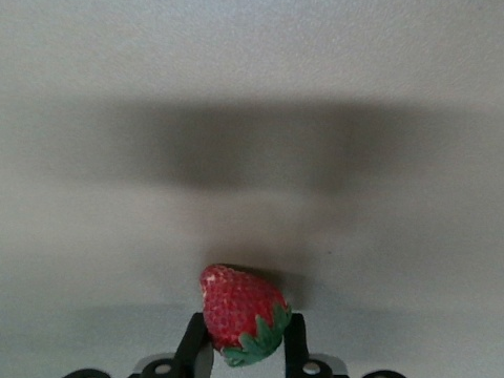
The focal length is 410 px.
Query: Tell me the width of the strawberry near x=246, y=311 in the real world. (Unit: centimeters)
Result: 2.8 cm.
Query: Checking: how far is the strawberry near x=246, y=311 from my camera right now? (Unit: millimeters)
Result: 137 mm.
